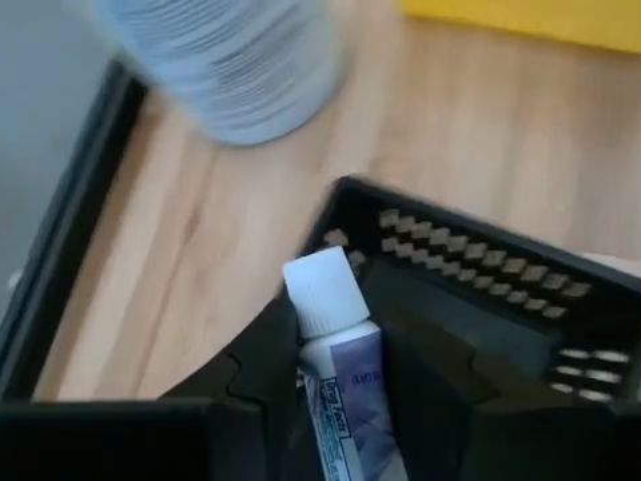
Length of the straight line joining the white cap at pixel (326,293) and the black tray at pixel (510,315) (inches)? 4.6 in
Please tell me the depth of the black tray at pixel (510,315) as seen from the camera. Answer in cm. 18.2 cm
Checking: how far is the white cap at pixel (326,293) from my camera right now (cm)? 9.7 cm
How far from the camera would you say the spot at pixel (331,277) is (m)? 0.099 m
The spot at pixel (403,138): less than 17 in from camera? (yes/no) Yes
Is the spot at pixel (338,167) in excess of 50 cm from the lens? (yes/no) No
